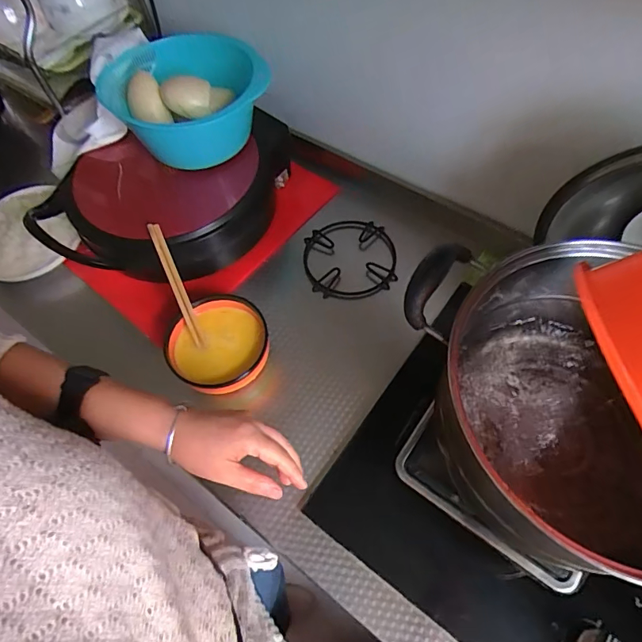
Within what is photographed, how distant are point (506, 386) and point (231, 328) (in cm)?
36.7

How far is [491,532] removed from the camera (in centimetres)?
51.1

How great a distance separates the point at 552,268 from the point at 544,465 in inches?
8.72

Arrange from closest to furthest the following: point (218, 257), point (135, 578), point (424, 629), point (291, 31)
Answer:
point (135, 578)
point (424, 629)
point (218, 257)
point (291, 31)

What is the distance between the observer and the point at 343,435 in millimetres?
586

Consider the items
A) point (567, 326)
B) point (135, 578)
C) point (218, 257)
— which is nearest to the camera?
point (135, 578)

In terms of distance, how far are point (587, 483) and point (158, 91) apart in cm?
74.0

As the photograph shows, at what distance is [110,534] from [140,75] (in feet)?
2.073

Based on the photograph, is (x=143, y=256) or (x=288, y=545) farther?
(x=143, y=256)

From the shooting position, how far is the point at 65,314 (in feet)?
2.385

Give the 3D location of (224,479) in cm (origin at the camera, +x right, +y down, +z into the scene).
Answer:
(-8.9, 14.6, 40.7)

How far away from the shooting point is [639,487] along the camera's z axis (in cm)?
44.5

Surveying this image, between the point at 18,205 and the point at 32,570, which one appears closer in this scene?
the point at 32,570

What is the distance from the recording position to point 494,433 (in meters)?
0.490

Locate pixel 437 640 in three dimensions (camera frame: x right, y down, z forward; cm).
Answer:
(12.5, 34.4, 47.4)

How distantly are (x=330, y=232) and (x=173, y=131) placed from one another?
284 mm

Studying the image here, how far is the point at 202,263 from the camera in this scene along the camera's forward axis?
666 mm

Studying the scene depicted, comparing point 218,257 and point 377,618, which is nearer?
point 377,618

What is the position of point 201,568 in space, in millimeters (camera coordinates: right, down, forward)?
(-88, 183, 327)

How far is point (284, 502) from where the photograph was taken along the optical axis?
0.548m

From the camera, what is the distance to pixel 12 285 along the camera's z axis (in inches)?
28.54

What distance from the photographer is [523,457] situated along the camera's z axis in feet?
1.536

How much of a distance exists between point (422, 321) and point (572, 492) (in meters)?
0.272
